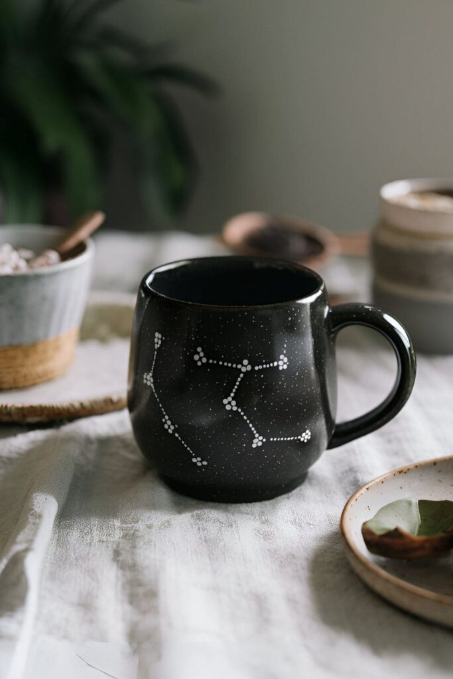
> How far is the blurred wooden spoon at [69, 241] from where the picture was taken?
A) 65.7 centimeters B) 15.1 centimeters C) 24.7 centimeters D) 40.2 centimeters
A
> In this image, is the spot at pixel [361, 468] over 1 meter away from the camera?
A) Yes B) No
B
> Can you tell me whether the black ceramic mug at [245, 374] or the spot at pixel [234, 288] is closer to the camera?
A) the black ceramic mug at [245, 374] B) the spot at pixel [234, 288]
A
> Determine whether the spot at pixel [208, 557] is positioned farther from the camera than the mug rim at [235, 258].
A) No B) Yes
A
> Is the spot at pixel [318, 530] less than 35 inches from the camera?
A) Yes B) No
A
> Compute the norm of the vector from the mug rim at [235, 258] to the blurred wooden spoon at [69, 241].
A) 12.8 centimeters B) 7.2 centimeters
A
